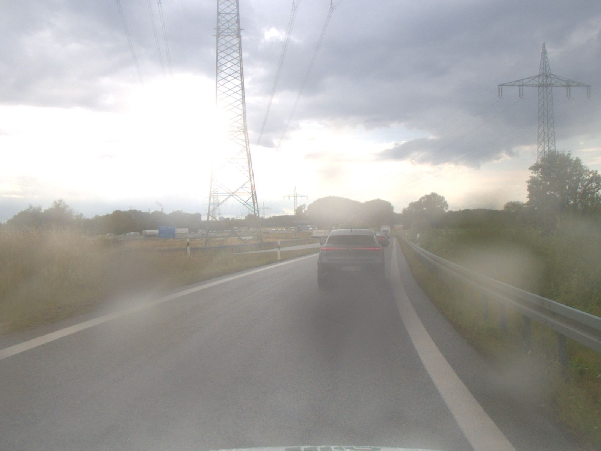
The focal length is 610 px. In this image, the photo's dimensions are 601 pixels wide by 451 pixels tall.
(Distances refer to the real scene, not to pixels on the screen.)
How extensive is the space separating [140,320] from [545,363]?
20.6 ft

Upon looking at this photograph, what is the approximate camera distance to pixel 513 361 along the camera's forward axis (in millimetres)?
6995

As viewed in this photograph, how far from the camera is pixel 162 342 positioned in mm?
8054

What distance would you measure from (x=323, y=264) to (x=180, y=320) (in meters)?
5.44

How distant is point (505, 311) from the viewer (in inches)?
359

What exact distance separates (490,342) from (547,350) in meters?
0.94

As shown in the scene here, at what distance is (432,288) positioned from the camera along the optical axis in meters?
14.6

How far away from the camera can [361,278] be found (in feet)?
48.1

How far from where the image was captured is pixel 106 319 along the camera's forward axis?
32.9 feet

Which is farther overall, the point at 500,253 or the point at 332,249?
the point at 500,253

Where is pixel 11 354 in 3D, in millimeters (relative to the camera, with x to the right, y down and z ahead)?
(-3411, 1449, 7175)

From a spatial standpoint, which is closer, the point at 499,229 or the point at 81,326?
the point at 81,326

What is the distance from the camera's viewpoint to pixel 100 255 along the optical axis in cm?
2139

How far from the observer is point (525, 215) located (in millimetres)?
23028

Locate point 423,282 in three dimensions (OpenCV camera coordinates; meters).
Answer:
(3.52, 1.55, 17.28)

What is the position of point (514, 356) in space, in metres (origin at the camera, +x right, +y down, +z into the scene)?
(2.56, 1.49, 7.27)

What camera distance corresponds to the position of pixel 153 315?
10.6 m

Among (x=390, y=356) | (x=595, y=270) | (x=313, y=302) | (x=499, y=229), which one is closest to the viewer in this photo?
(x=390, y=356)

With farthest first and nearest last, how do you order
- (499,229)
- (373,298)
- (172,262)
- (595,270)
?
1. (172,262)
2. (499,229)
3. (373,298)
4. (595,270)

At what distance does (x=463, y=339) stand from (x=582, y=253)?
6687 mm

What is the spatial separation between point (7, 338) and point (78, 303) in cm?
527

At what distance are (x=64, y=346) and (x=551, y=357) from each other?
5.93m

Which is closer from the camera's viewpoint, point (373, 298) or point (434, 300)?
point (434, 300)
